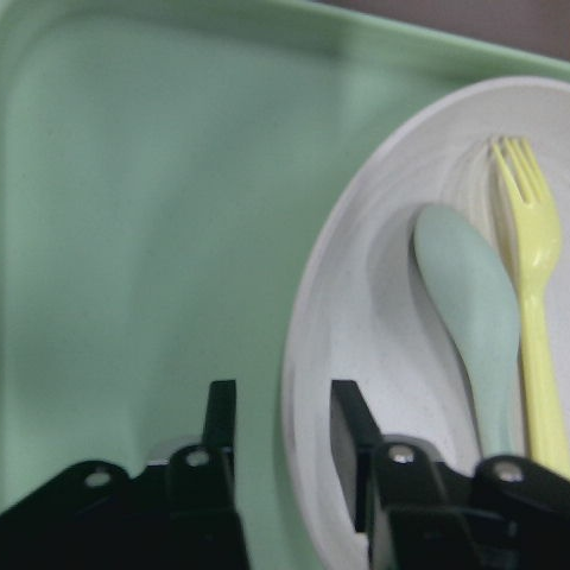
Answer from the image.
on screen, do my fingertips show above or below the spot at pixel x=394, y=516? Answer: In the photo, the fingertips are above the spot at pixel x=394, y=516.
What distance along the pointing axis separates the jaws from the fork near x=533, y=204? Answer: Something like 4.7 centimeters.
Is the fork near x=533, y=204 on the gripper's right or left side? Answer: Right for the fork near x=533, y=204.
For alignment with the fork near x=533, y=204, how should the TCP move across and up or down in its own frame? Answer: You'd move 8.7 centimeters to the right and 5.8 centimeters up.
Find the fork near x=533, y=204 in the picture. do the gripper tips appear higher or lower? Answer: The gripper tips are lower in the picture.
